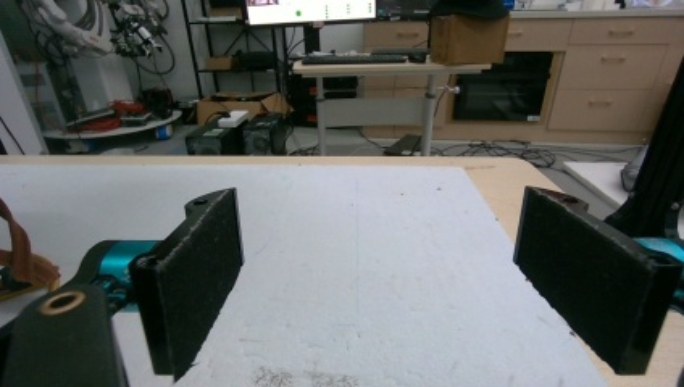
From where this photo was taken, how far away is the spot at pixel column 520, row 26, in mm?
The distance between the lens and the spot at pixel column 520, row 26 is 2246 millimetres.
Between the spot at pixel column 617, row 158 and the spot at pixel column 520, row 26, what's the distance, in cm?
The estimated distance from the spot at pixel column 520, row 26 to the spot at pixel column 617, row 158 is 108.7 centimetres.
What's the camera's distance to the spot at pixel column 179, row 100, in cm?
From the viewpoint of this photo, the spot at pixel column 179, row 100 is 316.8 centimetres away.
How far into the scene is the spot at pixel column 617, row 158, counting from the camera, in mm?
The estimated depth of the spot at pixel column 617, row 158 from the camera is 2311 millimetres.
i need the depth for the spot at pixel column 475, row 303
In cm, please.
Looking through the camera, the spot at pixel column 475, row 303 is about 21.8 centimetres away.
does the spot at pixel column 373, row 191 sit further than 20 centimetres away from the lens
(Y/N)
Y
